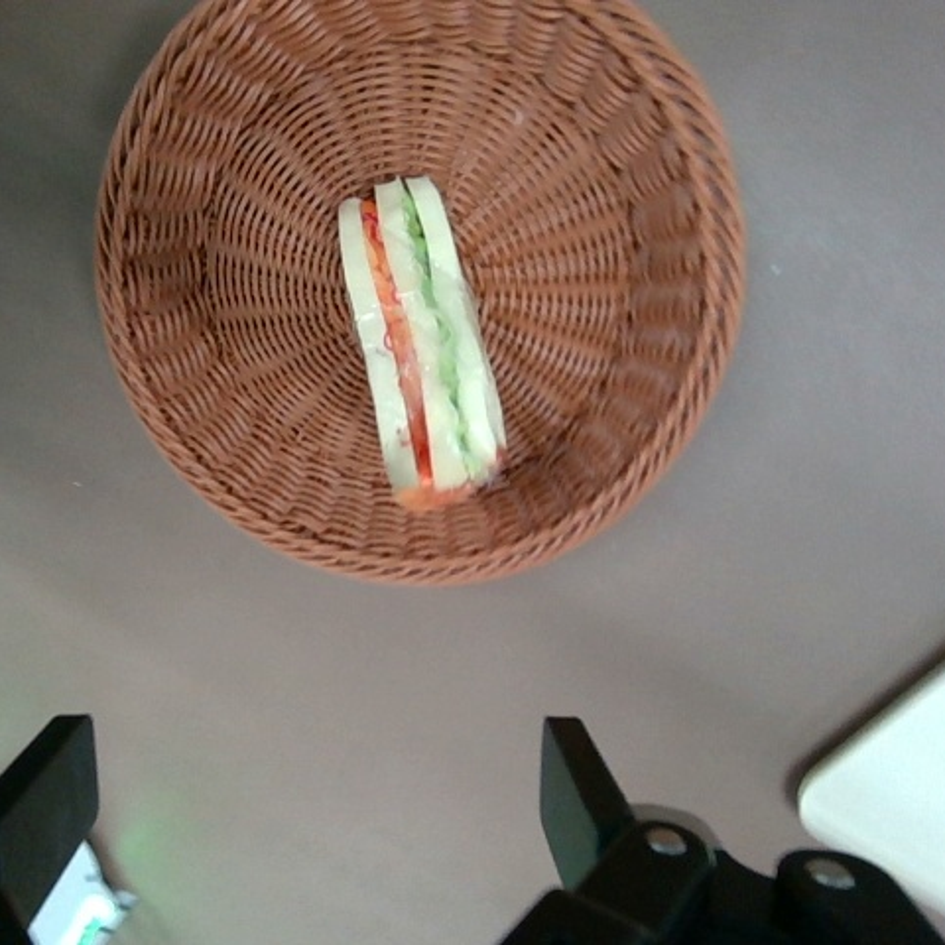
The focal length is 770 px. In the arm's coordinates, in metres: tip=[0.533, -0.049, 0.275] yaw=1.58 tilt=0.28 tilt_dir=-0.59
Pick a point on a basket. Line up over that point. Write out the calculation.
Basket: at (221, 258)
Spot straight below the gripper: (409, 464)
Error right in the picture: about -0.109 m
Error up in the picture: about 0.067 m
Picture right, in the arm's axes = (cos(yaw), sin(yaw)) = (cos(1.58), sin(1.58)) = (-0.009, 1.000)
Picture up, in the arm's axes = (-sin(yaw), cos(yaw)) = (-1.000, -0.009)
Move = error right * picture right + error up * picture up = -0.109 * (-0.009, 1.000) + 0.067 * (-1.000, -0.009) = (-0.066, -0.110) m
New position = tip + move = (0.533, -0.049) + (-0.066, -0.110) = (0.467, -0.159) m
Distance to move = sqrt((-0.066)^2 + (-0.110)^2) = 0.128 m
Lined up before the move (within 0.02 m)? 0.128 >= 0.02, so no
